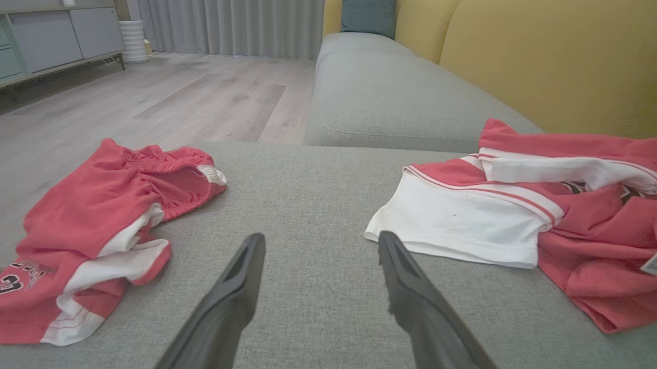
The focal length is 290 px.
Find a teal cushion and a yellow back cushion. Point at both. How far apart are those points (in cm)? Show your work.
Teal cushion: at (368, 14), depth ≈ 228.3 cm
Yellow back cushion: at (580, 55), depth ≈ 61.3 cm
Offset in the image plane ≈ 128.4 cm
Depth offset = 228.3 - 61.3 = 167.0 cm
Distance = √(offset in the image plane² + depth offset²) = √(128.4² + 167.0²) = 210.7 cm
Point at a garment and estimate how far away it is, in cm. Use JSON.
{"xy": [88, 249], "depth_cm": 18.9}
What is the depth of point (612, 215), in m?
0.22
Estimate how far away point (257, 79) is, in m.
2.38
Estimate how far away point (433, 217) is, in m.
0.27
